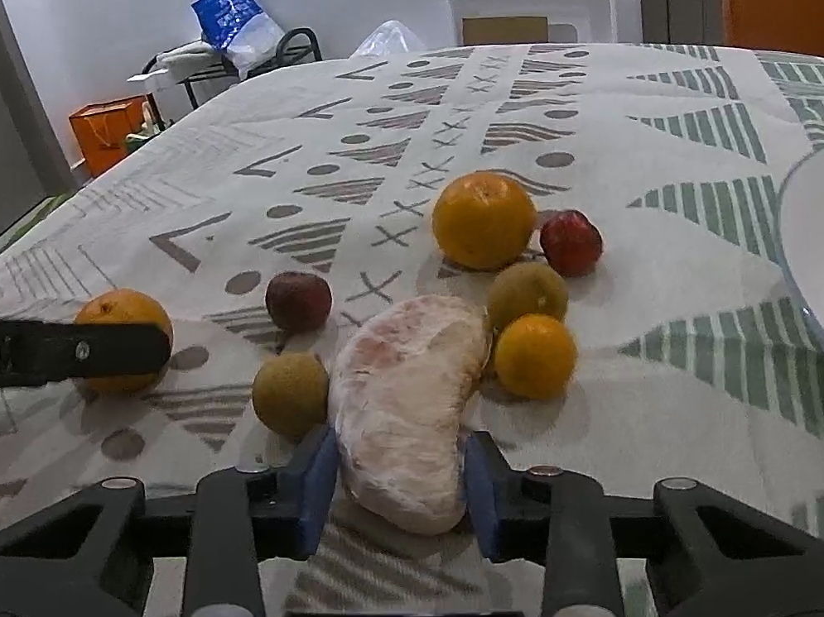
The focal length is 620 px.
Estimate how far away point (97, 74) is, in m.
2.30
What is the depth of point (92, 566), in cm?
6.3
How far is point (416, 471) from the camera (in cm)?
12.7
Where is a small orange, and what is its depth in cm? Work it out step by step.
Pixel: (485, 212)
Edges: (437, 200), (528, 241)
Size in pixels = √((528 − 437)² + (241 − 200)²) = 100 px
Physical size ≈ 3.8 cm
Distance from the camera = focal length × physical size ÷ size in pixels = 620 × 3.8 ÷ 100 = 23.6 cm
